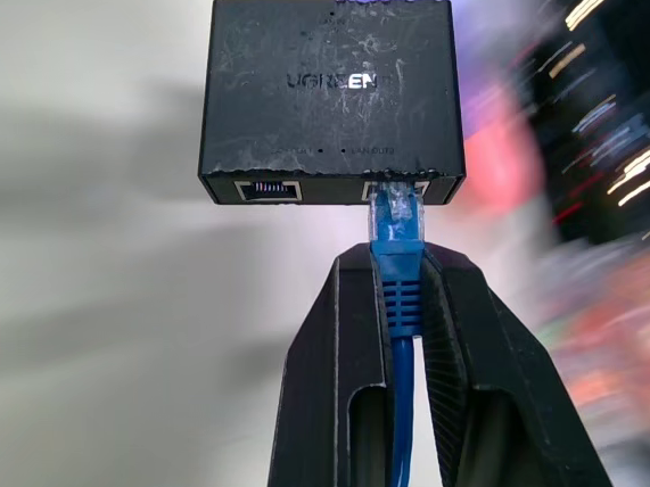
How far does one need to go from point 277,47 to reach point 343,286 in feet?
0.181

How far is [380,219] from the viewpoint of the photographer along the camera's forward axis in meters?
0.095

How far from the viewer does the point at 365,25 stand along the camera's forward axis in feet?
0.324

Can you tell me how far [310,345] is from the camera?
0.069m

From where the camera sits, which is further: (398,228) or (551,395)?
(398,228)

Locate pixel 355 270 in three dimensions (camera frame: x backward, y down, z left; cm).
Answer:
(-8.4, 0.5, -0.6)

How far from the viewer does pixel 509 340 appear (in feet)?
0.222

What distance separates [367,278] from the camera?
8.1 cm

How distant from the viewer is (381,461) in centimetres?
6.4

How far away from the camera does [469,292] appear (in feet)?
0.252

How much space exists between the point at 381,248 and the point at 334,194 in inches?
0.65

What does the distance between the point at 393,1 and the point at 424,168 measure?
4.2cm

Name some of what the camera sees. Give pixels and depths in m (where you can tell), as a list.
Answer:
- blue Ethernet cable (398, 274)
- small black box (330, 93): 0.095 m

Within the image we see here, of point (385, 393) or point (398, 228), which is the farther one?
point (398, 228)

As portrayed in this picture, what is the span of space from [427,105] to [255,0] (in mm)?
45

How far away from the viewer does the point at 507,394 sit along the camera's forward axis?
0.061 meters

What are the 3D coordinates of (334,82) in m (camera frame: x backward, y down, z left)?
(-0.096, -0.035, -0.002)
